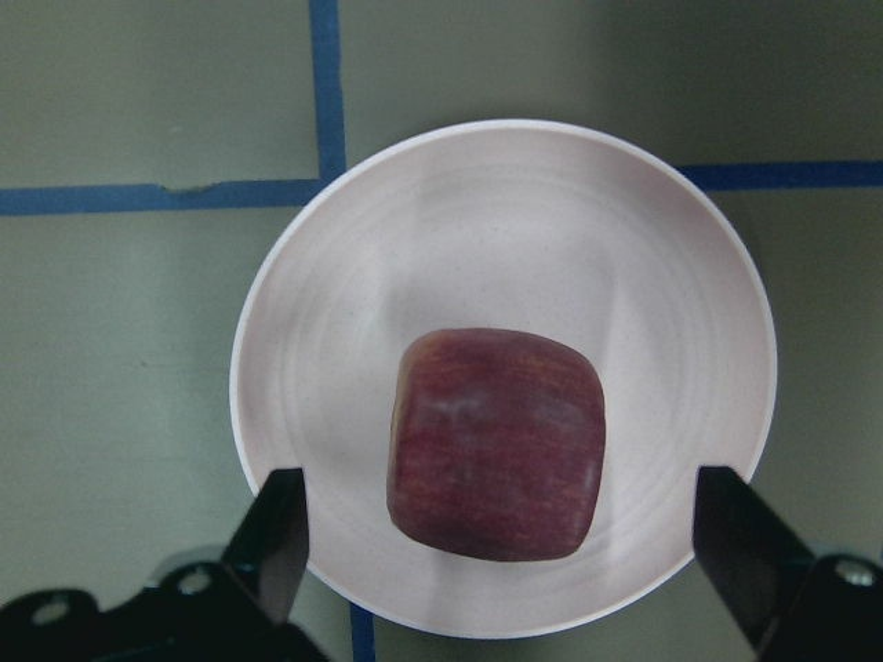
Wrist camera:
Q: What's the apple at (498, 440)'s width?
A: 6cm
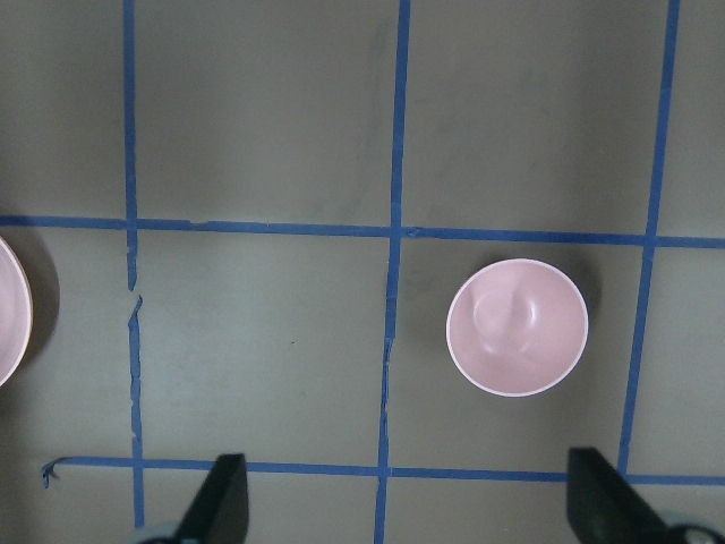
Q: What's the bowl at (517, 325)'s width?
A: 12cm
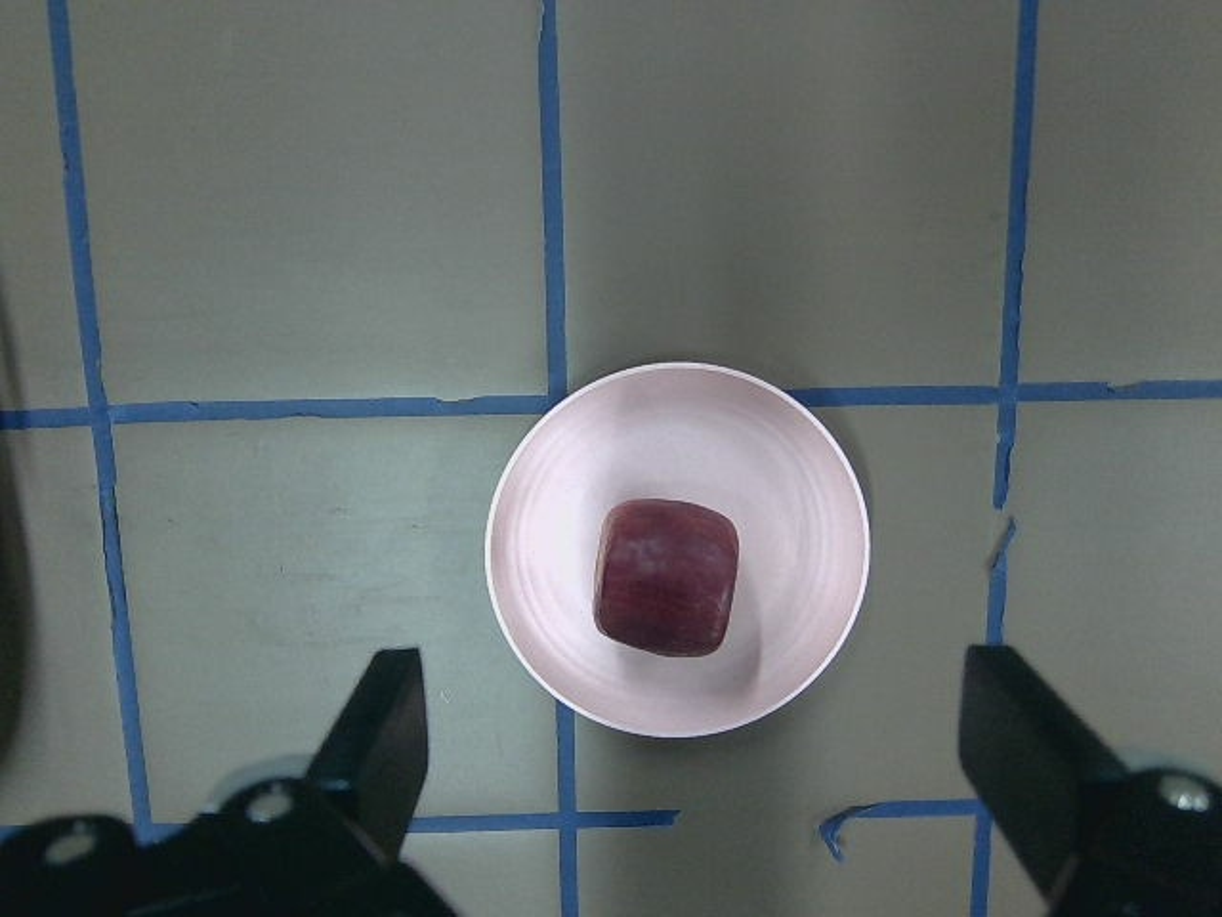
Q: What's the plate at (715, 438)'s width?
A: 19cm
